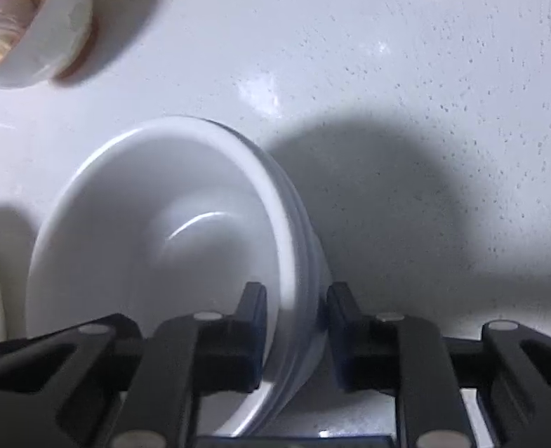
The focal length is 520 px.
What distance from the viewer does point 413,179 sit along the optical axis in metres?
0.199

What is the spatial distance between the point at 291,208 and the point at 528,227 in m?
0.095

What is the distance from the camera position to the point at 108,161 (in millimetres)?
173

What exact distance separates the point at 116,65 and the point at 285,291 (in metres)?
0.243

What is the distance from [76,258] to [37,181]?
0.555ft

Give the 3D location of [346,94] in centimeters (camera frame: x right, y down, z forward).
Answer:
(3.1, -5.7, 22.3)

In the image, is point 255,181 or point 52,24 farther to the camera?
point 52,24

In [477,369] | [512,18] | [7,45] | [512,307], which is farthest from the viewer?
[7,45]

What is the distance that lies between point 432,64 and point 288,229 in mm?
120

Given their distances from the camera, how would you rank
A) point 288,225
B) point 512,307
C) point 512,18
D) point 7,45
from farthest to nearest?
point 7,45
point 512,18
point 512,307
point 288,225

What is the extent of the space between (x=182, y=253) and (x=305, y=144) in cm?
7.5

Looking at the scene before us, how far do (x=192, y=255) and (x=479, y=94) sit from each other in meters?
0.130

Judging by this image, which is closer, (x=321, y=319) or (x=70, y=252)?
(x=321, y=319)

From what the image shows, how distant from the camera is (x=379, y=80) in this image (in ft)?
0.712

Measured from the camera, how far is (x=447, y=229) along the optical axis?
0.188 m

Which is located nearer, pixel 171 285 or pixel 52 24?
pixel 171 285

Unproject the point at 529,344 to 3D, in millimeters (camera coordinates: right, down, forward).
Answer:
(44, 22, 82)

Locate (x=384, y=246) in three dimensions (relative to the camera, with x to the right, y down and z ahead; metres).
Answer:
(0.042, 0.009, 0.199)

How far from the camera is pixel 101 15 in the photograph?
33.7 cm

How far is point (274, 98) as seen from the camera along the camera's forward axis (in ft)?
0.794

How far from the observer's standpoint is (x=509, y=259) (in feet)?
0.570

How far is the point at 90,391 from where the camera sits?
0.076 m

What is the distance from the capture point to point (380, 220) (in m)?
0.202
